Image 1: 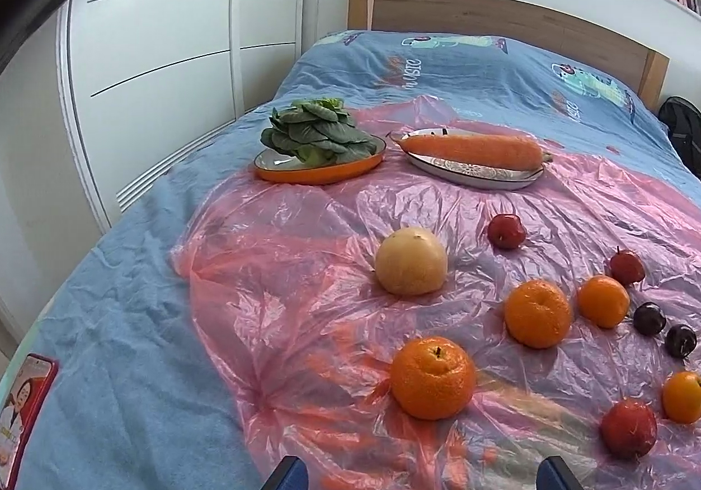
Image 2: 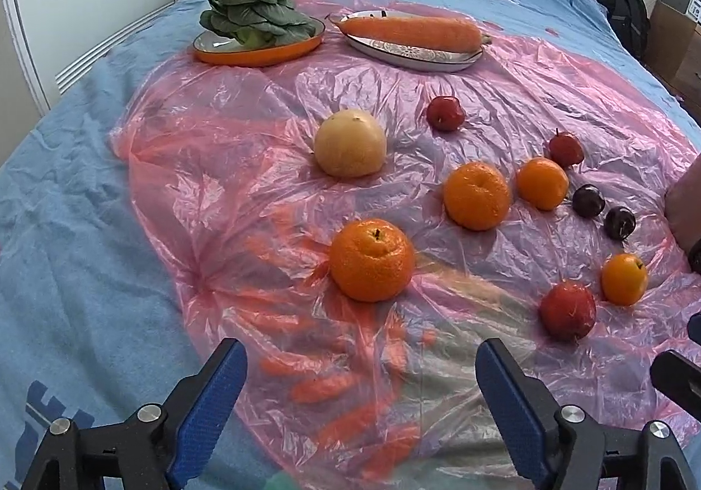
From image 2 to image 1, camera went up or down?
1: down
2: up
2

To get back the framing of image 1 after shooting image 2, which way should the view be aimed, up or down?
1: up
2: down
1

